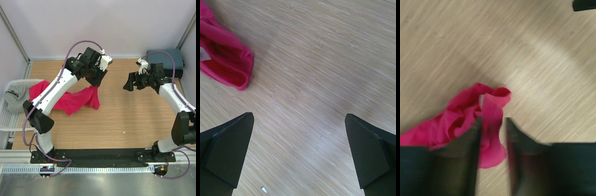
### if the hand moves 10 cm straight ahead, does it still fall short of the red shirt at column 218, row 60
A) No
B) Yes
B

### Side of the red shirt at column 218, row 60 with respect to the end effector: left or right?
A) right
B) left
B

